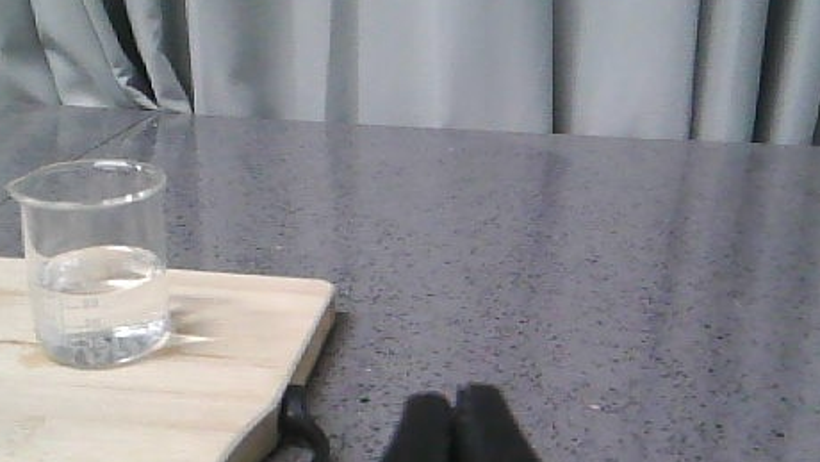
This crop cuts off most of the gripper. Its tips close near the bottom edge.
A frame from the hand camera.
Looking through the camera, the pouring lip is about 29.3 centimeters away.
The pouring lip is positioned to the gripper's left.
